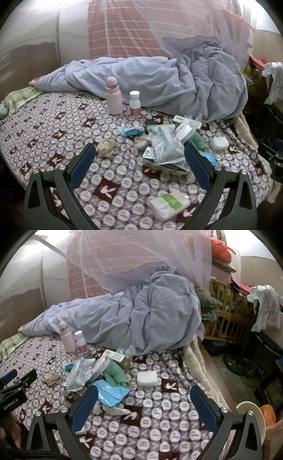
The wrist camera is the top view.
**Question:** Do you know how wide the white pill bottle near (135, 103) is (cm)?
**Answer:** 4.6 centimetres.

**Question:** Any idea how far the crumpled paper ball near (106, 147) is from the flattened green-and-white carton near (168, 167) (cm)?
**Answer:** 17.0 centimetres.

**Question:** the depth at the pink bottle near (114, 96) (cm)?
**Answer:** 42.9 centimetres.

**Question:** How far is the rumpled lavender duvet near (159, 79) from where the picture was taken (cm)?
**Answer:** 42.3 centimetres.

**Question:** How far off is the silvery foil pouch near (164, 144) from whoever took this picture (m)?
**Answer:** 0.242 metres.

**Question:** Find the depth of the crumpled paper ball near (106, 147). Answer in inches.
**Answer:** 11.0 inches.

